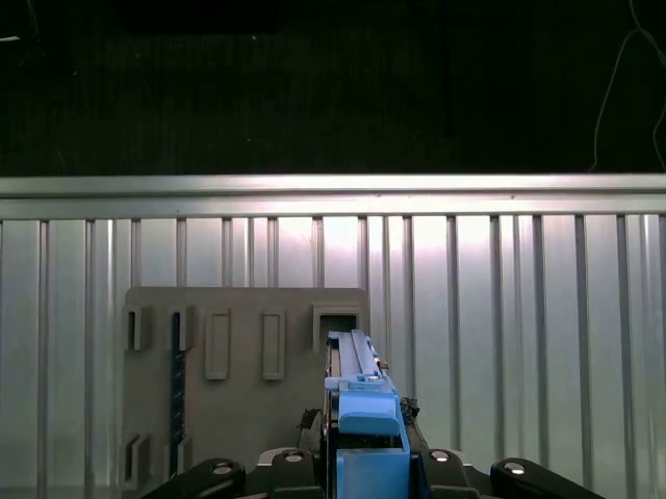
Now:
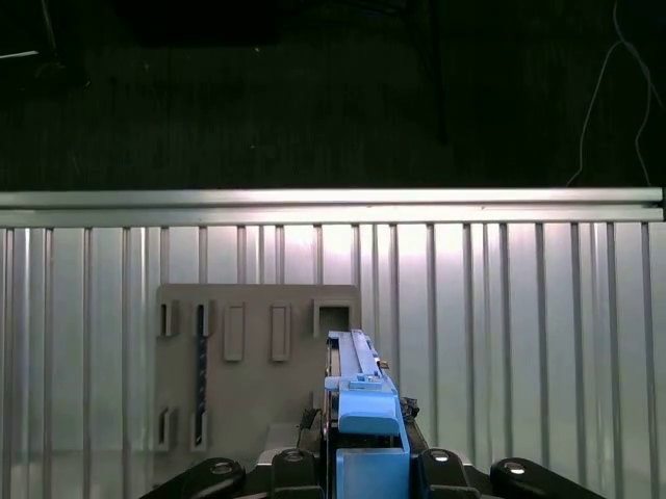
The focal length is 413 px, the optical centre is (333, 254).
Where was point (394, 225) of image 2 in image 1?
[409, 217]
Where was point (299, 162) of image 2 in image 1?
[298, 156]
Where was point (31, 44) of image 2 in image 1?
[13, 28]
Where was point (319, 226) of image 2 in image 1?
[320, 218]
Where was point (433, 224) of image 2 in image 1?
[454, 215]
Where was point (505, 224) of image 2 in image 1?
[539, 215]
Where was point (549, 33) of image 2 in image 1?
[563, 20]
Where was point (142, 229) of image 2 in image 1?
[108, 222]
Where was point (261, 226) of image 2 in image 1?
[251, 218]
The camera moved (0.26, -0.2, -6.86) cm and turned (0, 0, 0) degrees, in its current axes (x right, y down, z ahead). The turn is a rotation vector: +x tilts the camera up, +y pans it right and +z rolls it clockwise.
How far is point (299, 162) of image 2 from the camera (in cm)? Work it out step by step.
Same point in image 1: (298, 156)
Lens distortion: small
With the camera's turn undone = (298, 156) rotated by (0, 0, 0) degrees = (298, 156)
Shift in y = 156 − 162 = -6 px, too small to triangulate
Depth by eye ≈ 126.0 cm
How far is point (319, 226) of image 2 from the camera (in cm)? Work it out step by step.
Same point in image 1: (320, 218)
Lens distortion: small
With the camera's turn undone = (320, 218) rotated by (0, 0, 0) degrees = (320, 218)
Shift in y = 218 − 226 = -8 px, too small to triangulate
Depth by eye ≈ 43.3 cm
